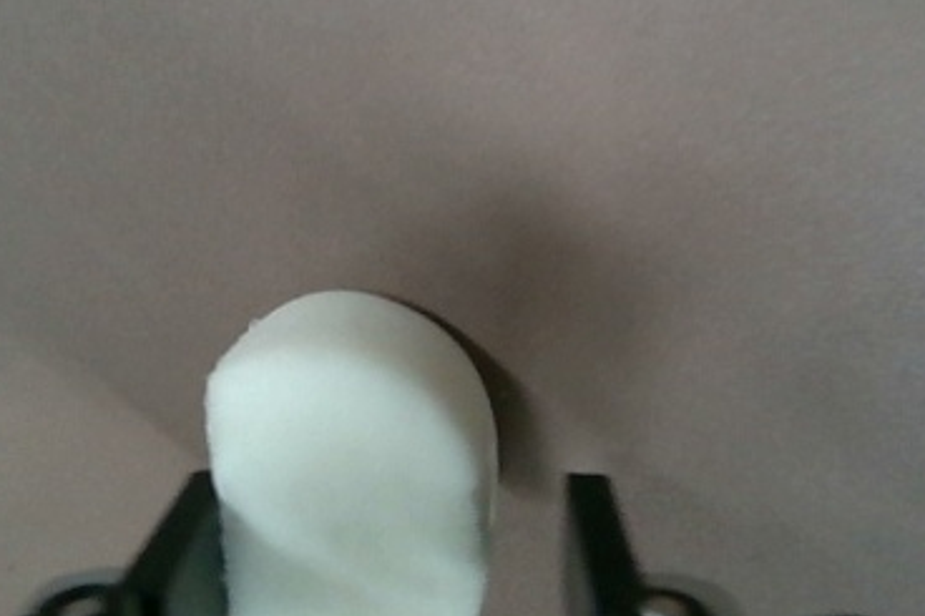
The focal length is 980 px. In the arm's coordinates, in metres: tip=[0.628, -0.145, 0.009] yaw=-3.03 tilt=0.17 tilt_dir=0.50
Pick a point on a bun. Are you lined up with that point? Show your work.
Bun: pixel (355, 509)
Going straight down, the gripper lands at: (396, 560)
Gap right in the picture: about -0.001 m
Gap up in the picture: about 0.020 m
Picture right, in the arm's axes = (cos(yaw), sin(yaw)) = (cos(-3.03), sin(-3.03)) = (-0.994, -0.111)
Picture up, in the arm's axes = (-sin(yaw), cos(yaw)) = (0.111, -0.994)
Move = gap right * picture right + gap up * picture up = -0.001 * (-0.994, -0.111) + 0.020 * (0.111, -0.994) = (0.003, -0.020) m
Target = tip + move = (0.628, -0.145) + (0.003, -0.020) = (0.631, -0.165) m
Length of the move = sqrt(0.003^2 + (-0.020)^2) = 0.02022 m
Lined up (within 0.02 m)? 0.02022 >= 0.02, so no
